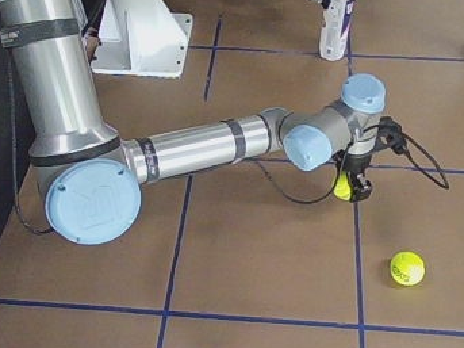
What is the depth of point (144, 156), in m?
0.81
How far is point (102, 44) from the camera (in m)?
1.47
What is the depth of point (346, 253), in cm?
109.9
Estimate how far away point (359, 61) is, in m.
1.45
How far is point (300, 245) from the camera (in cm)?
111.4
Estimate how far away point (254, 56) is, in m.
1.47
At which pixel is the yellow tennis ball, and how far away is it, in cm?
(407, 267), 101.8 cm
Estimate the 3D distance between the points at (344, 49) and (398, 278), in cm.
68.7
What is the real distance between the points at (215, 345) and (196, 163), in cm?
37.9
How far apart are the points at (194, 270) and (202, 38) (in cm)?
74.8
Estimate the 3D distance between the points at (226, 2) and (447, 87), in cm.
74.0
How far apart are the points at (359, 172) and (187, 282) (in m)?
0.43
